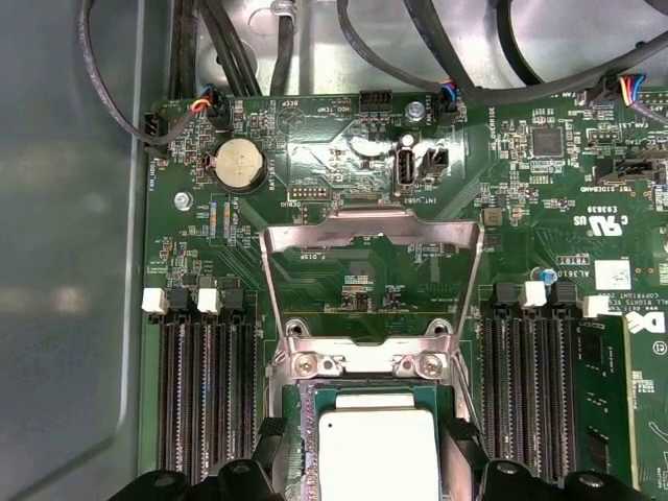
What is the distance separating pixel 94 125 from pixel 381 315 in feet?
0.405

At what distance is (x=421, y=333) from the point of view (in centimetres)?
15.9

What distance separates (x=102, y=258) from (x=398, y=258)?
10.9 centimetres

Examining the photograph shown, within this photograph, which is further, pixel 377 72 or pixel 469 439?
pixel 377 72

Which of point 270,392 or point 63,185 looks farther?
point 270,392

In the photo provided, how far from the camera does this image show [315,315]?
16.2cm

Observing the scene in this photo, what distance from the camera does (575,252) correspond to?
0.159 m

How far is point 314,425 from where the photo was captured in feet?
0.504

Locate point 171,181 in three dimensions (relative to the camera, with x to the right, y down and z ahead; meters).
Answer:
(-0.066, -0.031, 0.170)

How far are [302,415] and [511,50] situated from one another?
0.170 metres

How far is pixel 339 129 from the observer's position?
168 mm

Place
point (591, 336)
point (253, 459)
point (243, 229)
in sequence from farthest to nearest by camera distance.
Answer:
point (243, 229) > point (591, 336) > point (253, 459)

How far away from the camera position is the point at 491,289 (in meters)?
0.158

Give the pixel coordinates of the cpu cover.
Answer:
(371,221)

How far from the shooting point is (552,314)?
0.146 m

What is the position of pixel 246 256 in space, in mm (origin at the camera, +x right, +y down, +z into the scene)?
(-34, 0, 165)

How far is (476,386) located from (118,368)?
0.134m

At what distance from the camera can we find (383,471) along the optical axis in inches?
5.71
